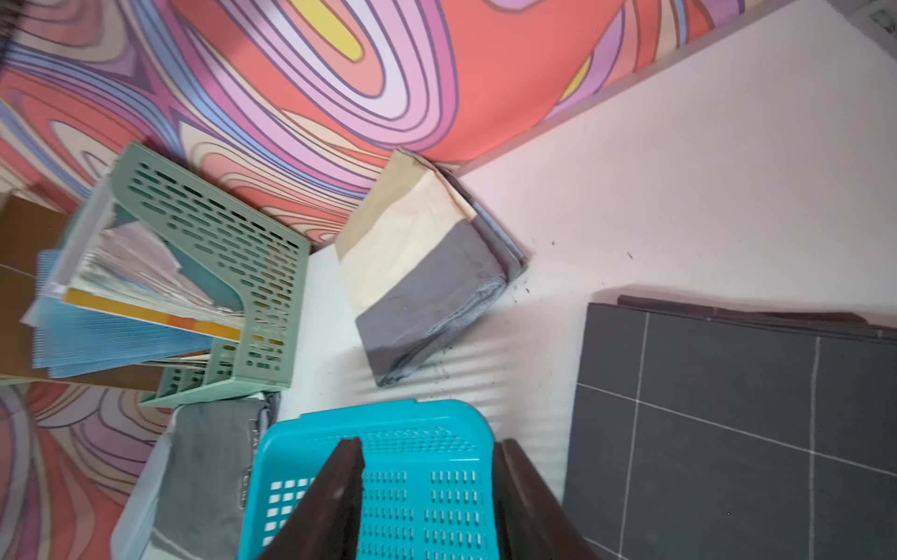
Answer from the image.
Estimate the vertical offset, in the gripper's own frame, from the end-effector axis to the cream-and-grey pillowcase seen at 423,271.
down: 8.2 centimeters

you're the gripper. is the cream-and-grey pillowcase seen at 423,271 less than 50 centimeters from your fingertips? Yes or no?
yes

